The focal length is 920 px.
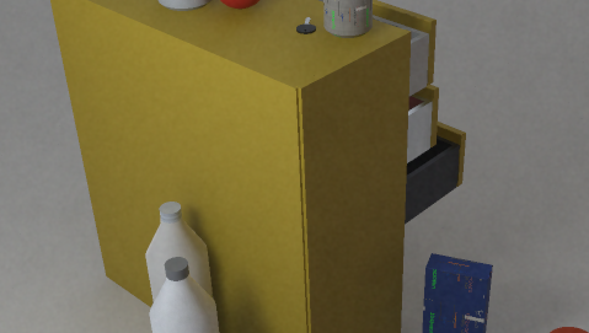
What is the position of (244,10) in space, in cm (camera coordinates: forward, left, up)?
(125.2, 6.8, 21.0)

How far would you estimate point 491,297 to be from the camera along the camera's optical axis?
1.564m

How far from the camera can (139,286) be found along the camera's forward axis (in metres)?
1.578

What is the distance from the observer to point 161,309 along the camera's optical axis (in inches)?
46.91

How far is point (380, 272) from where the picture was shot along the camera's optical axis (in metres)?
1.338

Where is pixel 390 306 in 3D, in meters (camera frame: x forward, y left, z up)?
(1.398, -0.146, -0.214)

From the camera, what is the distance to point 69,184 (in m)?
1.916

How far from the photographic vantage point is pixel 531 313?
1.526m

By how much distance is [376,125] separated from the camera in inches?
47.06

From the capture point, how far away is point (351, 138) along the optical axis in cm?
116.3
